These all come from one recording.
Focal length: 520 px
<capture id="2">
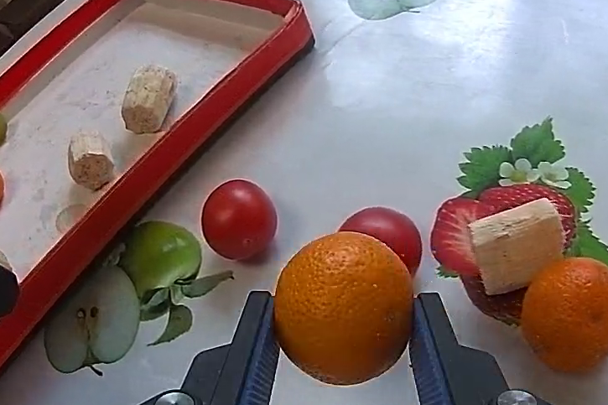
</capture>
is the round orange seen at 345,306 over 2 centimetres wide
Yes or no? Yes.
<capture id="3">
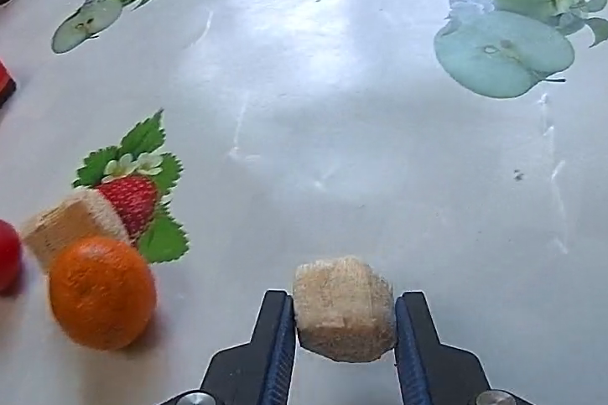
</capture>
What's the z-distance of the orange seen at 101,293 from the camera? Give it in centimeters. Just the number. 14.0
